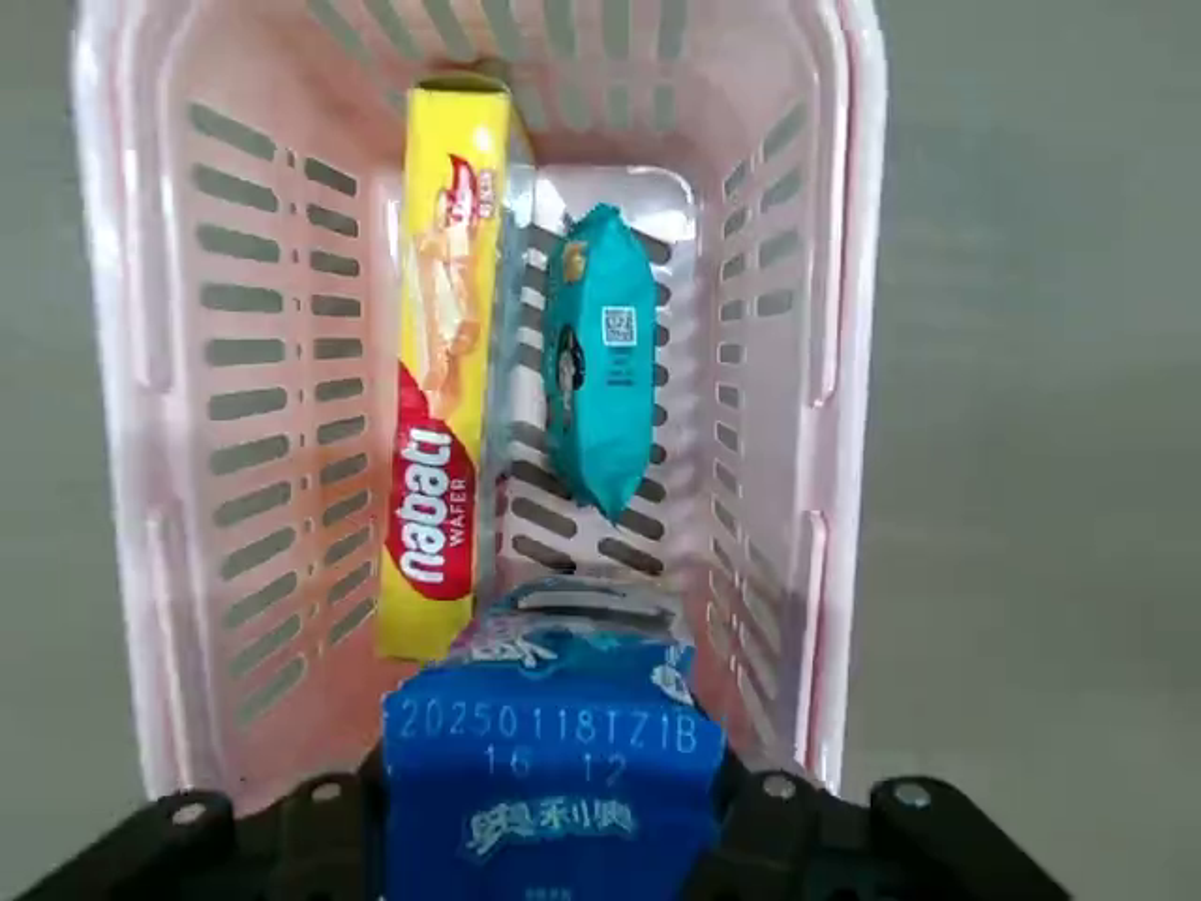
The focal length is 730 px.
depth at the teal packet at pixel <597, 323> (m) = 0.283
more distant: the blue packet at pixel <552, 755> or the pink basket at pixel <244, 122> = pink basket
the teal packet at pixel <597, 323> overall length (m) = 0.117
